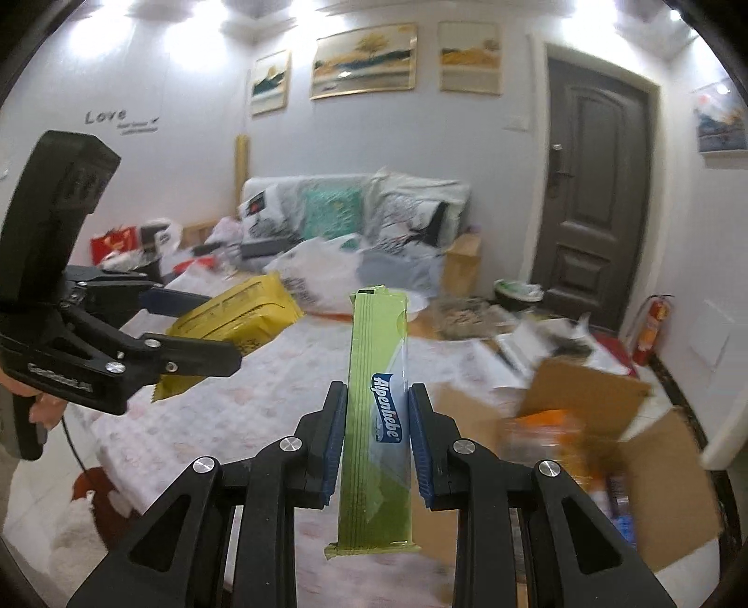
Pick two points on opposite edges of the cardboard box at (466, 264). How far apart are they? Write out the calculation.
Real span ≈ 14.1 cm
Endpoints: (444, 261), (479, 267)
Apparent span = √((479 - 444)² + (267 - 261)²) = 36 px
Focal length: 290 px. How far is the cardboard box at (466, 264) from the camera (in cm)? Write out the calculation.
Depth = focal length × real span / apparent span = 290 × 14.1 / 36 = 113.6 cm
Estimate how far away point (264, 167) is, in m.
2.038
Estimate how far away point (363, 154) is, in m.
1.725
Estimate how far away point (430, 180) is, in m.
1.595
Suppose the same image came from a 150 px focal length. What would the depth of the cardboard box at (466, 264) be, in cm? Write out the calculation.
Depth = focal length × real span / apparent span = 150 × 14.1 / 36 = 58.8 cm
